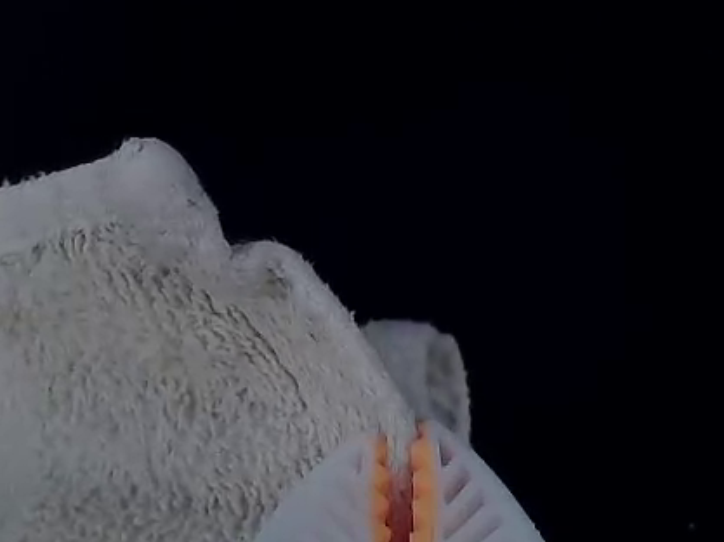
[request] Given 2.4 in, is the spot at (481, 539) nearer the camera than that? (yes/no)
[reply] no
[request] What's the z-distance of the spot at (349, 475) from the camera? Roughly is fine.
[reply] Somewhere near 5 in.
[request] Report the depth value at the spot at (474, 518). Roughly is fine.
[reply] The camera is 4 in from the spot at (474, 518).
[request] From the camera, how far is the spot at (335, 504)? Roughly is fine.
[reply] About 4 in.
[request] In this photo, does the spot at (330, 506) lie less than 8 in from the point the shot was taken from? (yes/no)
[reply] yes
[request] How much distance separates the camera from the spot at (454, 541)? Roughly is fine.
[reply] Close to 4 in.
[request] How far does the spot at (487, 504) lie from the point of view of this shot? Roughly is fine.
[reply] 4 in, roughly.
